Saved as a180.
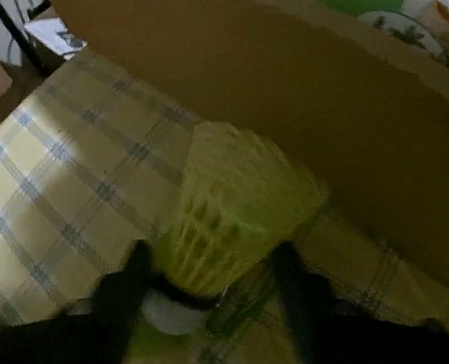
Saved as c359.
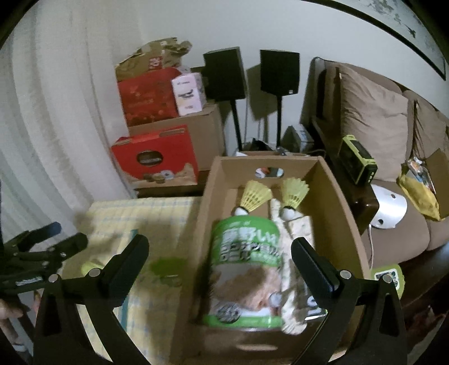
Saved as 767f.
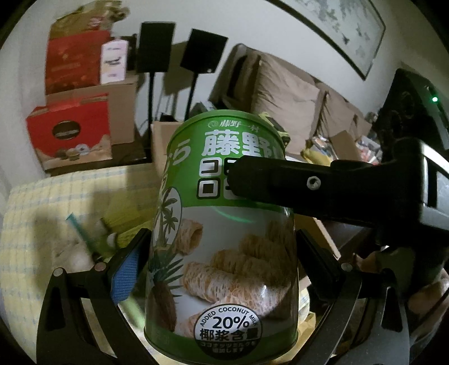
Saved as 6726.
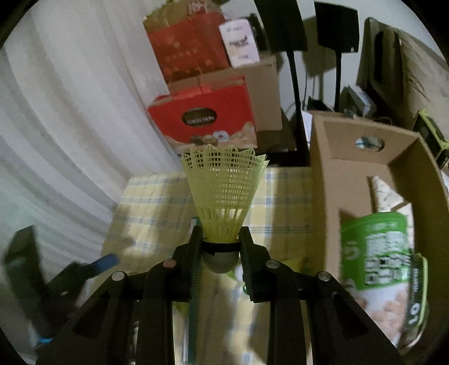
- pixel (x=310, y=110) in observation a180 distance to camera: 4 in
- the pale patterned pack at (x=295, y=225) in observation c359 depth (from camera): 12 in
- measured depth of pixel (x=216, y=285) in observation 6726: 8 in
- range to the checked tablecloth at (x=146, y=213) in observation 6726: 12 in
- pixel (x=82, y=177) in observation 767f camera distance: 10 in
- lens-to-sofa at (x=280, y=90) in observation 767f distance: 31 in
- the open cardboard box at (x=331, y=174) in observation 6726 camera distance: 6 in
